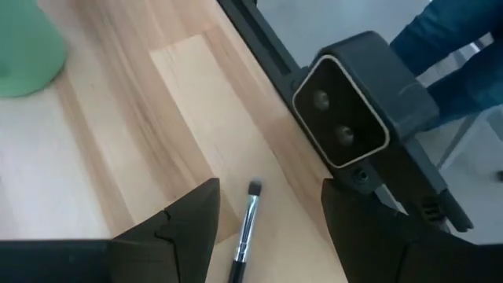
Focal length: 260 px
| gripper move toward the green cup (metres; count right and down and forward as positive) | -0.11, -0.06, +0.03 |
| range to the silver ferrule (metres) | 0.12 |
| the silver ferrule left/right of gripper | left |
